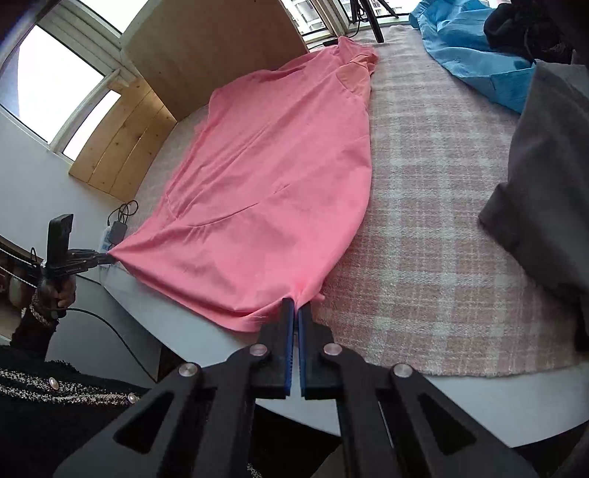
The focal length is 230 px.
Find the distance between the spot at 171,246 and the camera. About 291 mm.
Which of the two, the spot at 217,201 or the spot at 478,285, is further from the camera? The spot at 217,201.
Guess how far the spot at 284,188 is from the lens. About 251 mm.
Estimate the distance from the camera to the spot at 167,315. About 283 mm.
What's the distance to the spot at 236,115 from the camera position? About 415 mm.
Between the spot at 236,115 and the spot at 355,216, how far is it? About 371 mm.
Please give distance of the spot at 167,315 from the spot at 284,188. About 245 mm.
